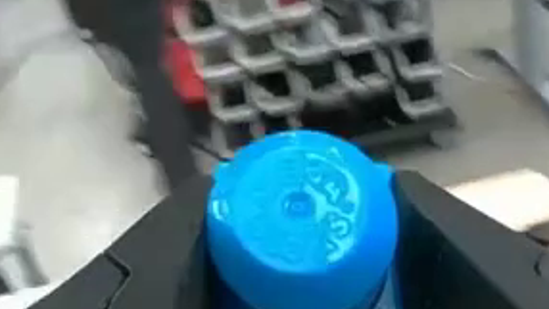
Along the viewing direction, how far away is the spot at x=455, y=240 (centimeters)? The depth of the spot at x=455, y=240 is 7.9 centimeters.
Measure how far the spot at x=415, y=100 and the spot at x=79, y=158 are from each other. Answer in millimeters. The real-world distance between the spot at x=415, y=100 and the spot at x=79, y=158 is approximately 1459 millimeters.
